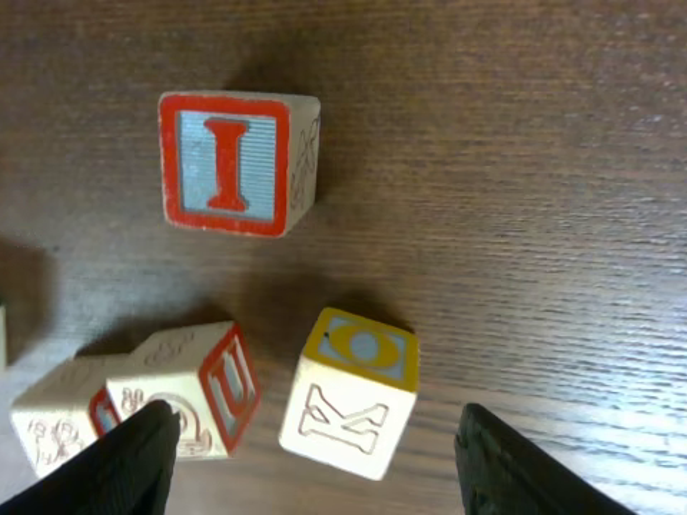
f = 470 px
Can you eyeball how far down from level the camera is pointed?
68 degrees

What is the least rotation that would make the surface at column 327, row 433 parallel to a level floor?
2 degrees

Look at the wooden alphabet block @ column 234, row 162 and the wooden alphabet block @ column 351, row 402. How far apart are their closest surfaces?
0.030 metres

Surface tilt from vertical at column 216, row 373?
1 degree

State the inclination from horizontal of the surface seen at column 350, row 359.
90 degrees

